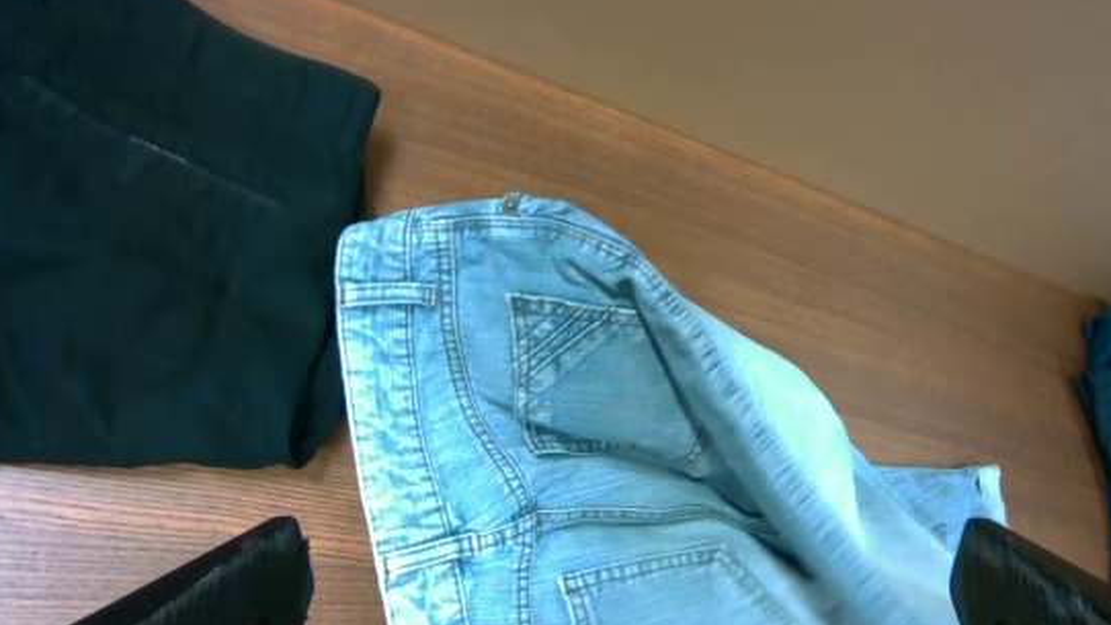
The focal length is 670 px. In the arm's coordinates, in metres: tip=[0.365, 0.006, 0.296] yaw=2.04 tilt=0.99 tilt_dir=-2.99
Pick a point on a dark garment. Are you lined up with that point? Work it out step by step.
Dark garment: pixel (173, 138)
Going straight down, the gripper lands at: (373, 615)
Offset right in the picture ≈ -0.148 m
Offset up in the picture ≈ 0.228 m
Picture right, in the arm's axes = (cos(yaw), sin(yaw)) = (cos(2.04), sin(2.04)) = (-0.452, 0.892)
Picture up, in the arm's axes = (-sin(yaw), cos(yaw)) = (-0.892, -0.452)
Move = offset right × picture right + offset up × picture up = -0.148 × (-0.452, 0.892) + 0.228 × (-0.892, -0.452) = (-0.136, -0.235) m
Goal = tip + move = (0.365, 0.006) + (-0.136, -0.235) = (0.229, -0.229) m
Length of the move = √((-0.136)² + (-0.235)²) = 0.272 m
Lined up (within 0.02 m)? 0.272 ≥ 0.02, so no
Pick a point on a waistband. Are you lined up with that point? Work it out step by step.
Waistband: pixel (251, 109)
Going straight down, the gripper lands at: (373, 615)
Offset right in the picture ≈ -0.119 m
Offset up in the picture ≈ 0.261 m
Picture right, in the arm's axes = (cos(yaw), sin(yaw)) = (cos(2.04), sin(2.04)) = (-0.452, 0.892)
Picture up, in the arm's axes = (-sin(yaw), cos(yaw)) = (-0.892, -0.452)
Move = offset right × picture right + offset up × picture up = -0.119 × (-0.452, 0.892) + 0.261 × (-0.892, -0.452) = (-0.179, -0.224) m
Goal = tip + move = (0.365, 0.006) + (-0.179, -0.224) = (0.186, -0.218) m
Length of the move = √((-0.179)² + (-0.224)²) = 0.287 m
Lined up (within 0.02 m)? 0.287 ≥ 0.02, so no
